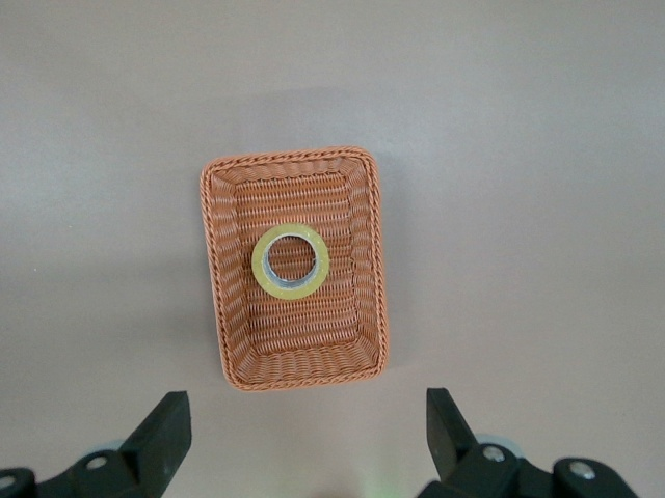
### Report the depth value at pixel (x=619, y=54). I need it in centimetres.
60.1

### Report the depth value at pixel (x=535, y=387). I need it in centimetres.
67.4

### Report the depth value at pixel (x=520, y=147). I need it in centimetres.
61.6

